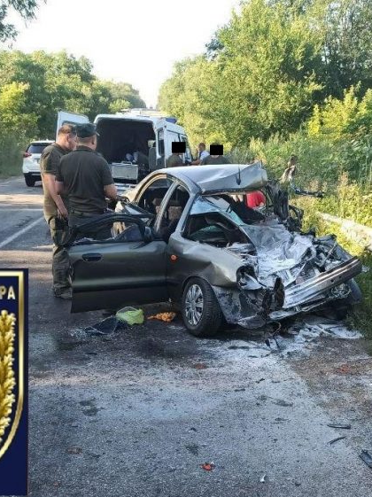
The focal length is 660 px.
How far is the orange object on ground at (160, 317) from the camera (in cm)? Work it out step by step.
Edge pixels: (147, 317), (175, 317)
True size ~ 29.9 cm
Apparent size = 175 - 147 = 28 px
Depth = focal length * true size / apparent size = 660 * 29.9 / 28 = 704.8 cm
